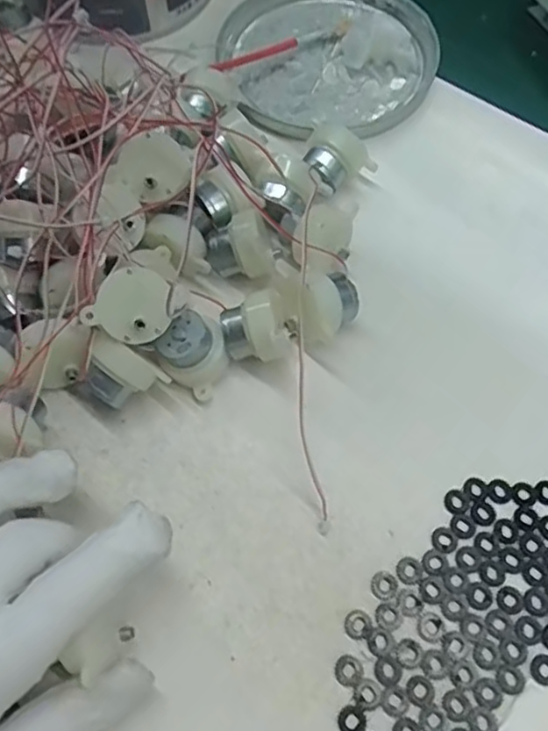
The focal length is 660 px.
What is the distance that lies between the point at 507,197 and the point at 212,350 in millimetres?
184

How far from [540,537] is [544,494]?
1.9 centimetres

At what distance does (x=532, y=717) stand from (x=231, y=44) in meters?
0.389

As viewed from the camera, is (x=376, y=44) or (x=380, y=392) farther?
(x=376, y=44)

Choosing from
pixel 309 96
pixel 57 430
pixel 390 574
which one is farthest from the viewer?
pixel 309 96

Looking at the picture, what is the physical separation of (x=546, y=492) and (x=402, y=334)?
0.093m

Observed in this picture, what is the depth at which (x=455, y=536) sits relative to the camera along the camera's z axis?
27.7 centimetres

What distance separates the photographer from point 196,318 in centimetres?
29.3

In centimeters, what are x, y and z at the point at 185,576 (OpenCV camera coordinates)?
(-3.6, 8.5, 26.9)

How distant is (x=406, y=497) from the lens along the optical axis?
0.285m

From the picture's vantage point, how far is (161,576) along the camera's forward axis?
0.878 feet

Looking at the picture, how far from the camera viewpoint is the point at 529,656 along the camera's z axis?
257mm

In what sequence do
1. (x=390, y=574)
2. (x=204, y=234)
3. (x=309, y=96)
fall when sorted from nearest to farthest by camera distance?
(x=390, y=574)
(x=204, y=234)
(x=309, y=96)

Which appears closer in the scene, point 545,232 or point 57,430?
point 57,430

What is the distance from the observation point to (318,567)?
0.897 feet

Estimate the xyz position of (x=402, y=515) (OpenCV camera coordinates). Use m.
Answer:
(0.054, 0.063, 0.282)

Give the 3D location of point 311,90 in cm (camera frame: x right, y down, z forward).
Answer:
(2.3, -16.4, 39.4)

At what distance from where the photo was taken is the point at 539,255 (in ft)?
1.113

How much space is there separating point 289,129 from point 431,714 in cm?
30.0

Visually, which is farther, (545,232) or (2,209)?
(545,232)

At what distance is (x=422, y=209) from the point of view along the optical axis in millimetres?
349

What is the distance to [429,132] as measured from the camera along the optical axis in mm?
377

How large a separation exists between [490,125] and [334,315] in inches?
6.68
